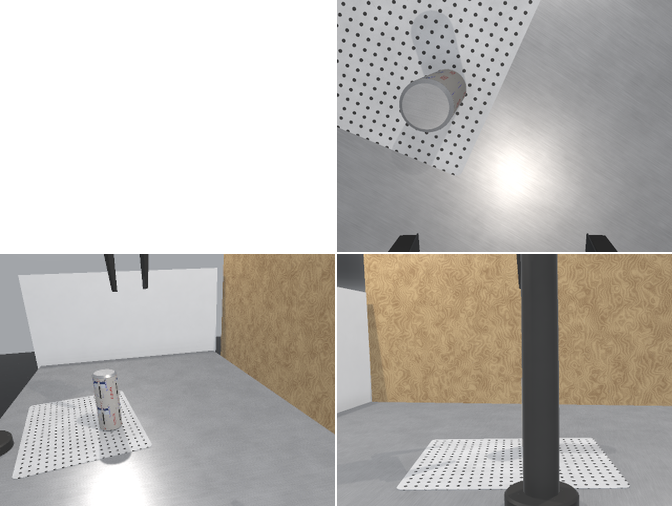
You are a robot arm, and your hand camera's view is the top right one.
Please tell me the depth of the point at (430, 53) as seen from the camera.
1) 0.40 m
2) 0.24 m
Answer: 1
Compute the norm of the vector from the point at (623, 33) to the can at (432, 100).
1) 0.28 m
2) 0.18 m
Answer: 1
Give me the range from the camera to the can at (432, 100).
1) 0.28 m
2) 0.19 m
Answer: 1
Is the point at (439, 92) nearer to the camera than the point at (366, 132), or the other way round?
1) the point at (366, 132)
2) the point at (439, 92)
Answer: 2
Give me the range from the camera to the point at (370, 106).
1) 3.61 m
2) 0.85 m
3) 0.41 m
4) 1.75 m
Answer: 3
